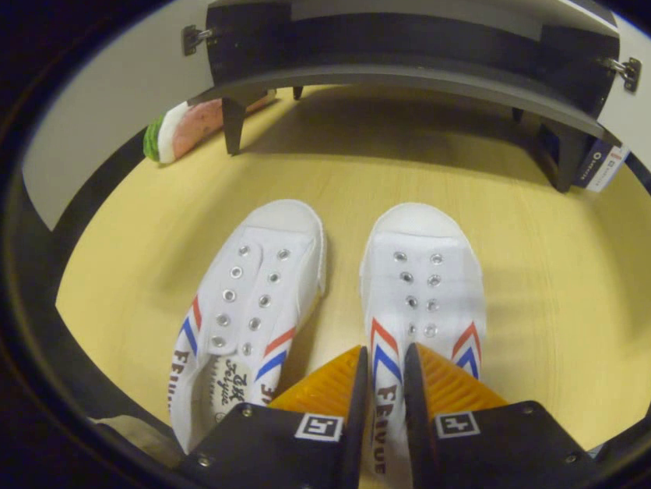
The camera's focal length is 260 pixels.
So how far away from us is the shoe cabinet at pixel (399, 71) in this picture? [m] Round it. roughly 0.17 m
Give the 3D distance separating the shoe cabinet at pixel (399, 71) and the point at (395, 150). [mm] roughly 120 mm
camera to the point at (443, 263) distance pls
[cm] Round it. roughly 15 cm
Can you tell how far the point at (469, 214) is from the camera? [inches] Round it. roughly 8 in
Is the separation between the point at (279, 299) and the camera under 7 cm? no
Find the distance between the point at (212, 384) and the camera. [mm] roughly 125 mm
